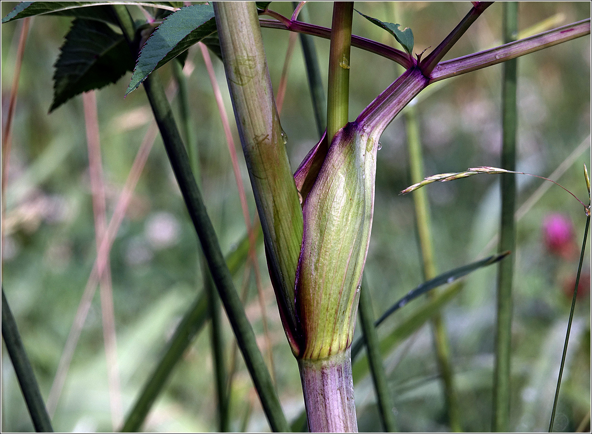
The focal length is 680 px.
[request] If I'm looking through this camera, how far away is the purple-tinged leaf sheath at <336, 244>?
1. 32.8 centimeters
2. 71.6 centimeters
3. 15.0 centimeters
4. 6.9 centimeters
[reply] 3.
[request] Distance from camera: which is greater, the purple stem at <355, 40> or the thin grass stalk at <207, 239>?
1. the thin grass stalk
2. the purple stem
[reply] 1.
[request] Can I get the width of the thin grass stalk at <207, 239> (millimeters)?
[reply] 4 millimeters
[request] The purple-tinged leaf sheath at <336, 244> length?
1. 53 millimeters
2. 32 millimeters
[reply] 1.
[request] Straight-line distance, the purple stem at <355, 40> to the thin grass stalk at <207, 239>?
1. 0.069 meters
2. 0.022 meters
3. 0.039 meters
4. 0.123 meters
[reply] 1.
